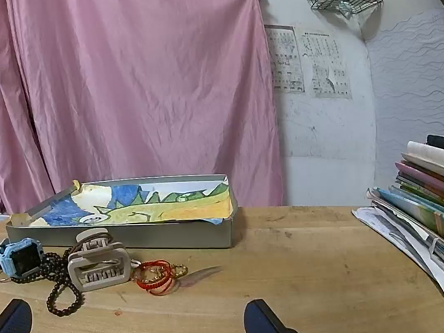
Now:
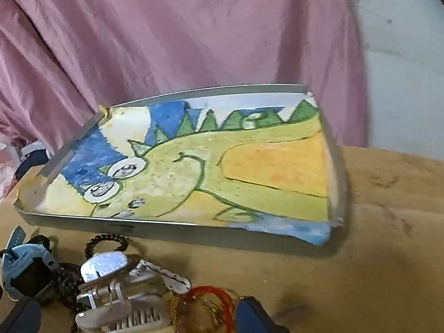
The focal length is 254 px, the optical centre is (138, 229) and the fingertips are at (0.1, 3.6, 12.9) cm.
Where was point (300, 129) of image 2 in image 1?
[216, 198]
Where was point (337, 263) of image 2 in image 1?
[235, 251]
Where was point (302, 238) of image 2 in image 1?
[207, 220]
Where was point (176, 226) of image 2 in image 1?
[133, 226]
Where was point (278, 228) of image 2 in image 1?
[194, 218]
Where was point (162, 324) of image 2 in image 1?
[124, 279]
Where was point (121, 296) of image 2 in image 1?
[105, 244]
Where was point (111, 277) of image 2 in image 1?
[99, 234]
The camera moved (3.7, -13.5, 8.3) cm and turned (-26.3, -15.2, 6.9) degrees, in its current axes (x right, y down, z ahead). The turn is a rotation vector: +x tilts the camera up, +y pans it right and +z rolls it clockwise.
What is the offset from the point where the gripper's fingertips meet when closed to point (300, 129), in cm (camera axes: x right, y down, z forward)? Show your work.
In image 1: (216, 198)
Lens distortion: too large to triangulate
Estimated depth ≈ 21.8 cm
Right of the camera ≈ 17.6 cm
Down from the camera ≈ -10.9 cm
Offset = (right, down, depth) - fingertips = (17.6, -10.9, 21.8) - (0.1, 3.6, 12.9) = (17.5, -14.5, 8.9) cm
Would the fingertips close on that exact spot? no
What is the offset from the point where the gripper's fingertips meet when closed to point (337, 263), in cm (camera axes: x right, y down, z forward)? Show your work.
In image 1: (235, 251)
Lens distortion: large, but it has little effect on this depth
With the camera's turn undone = (235, 251) rotated by (26.3, 15.2, -6.9) degrees = (332, 102)
Disparity in y = 102 - 263 = -161 px
Pixels from centre = 102 - 229 = -127 px
Depth = (focal length · move down - pixels from centre · move ahead) / disparity = (254 · (-13.5) - (-127) · 8.3) / (-161) = (-3429 - (-1054.1)) / (-161) = -2374.9 / (-161) = 14.8 cm
Right of the camera ≈ 15.1 cm
Down from the camera ≈ 2.6 cm
Offset = (right, down, depth) - fingertips = (15.1, 2.6, 14.8) - (0.1, 3.6, 12.9) = (15.0, -1.0, 1.9) cm
Would the fingertips close on that exact spot? no
